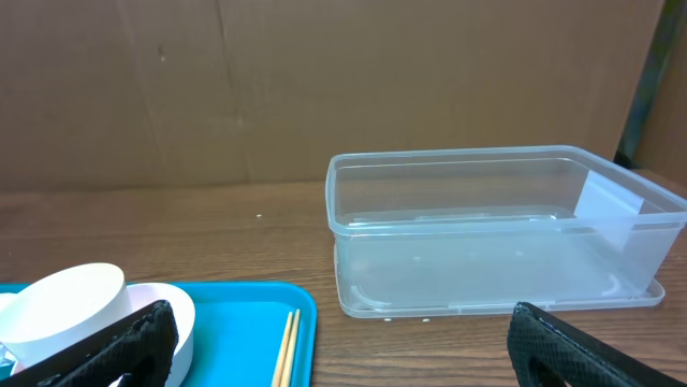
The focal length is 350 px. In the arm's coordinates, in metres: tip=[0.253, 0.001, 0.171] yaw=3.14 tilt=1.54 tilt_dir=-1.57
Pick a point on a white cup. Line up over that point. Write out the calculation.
White cup: pixel (70, 304)
Going straight down, the gripper lands: below the picture
Offset right in the picture ~ -0.194 m
Offset up in the picture ~ 0.111 m
Picture right, in the arm's axes = (cos(yaw), sin(yaw)) = (cos(3.14), sin(3.14)) = (-1.000, 0.002)
Picture up, in the arm's axes = (-sin(yaw), cos(yaw)) = (-0.002, -1.000)
Move = offset right * picture right + offset up * picture up = -0.194 * (-1.000, 0.002) + 0.111 * (-0.002, -1.000) = (0.194, -0.111) m
Target = tip + move = (0.253, 0.001) + (0.194, -0.111) = (0.447, -0.110) m
Length of the move = sqrt(0.194**2 + (-0.111)**2) = 0.224 m
Lined up already (within 0.02 m)? 0.224 >= 0.02, so no
